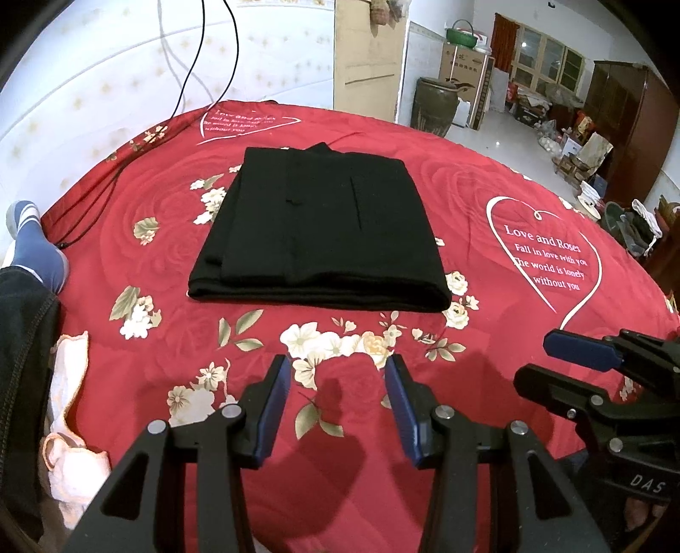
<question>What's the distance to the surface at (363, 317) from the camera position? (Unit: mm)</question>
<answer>It's roughly 200 mm from the lens.</answer>
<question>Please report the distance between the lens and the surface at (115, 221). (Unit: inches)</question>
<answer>Looks like 10.1 in.</answer>
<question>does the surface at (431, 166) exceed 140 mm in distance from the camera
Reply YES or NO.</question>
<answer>YES</answer>
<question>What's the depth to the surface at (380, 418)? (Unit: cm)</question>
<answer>Depth: 15.8 cm.</answer>
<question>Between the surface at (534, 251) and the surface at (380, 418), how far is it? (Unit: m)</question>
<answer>Best guess: 0.264 m.</answer>
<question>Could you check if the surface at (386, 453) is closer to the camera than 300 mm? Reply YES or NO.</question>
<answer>YES</answer>
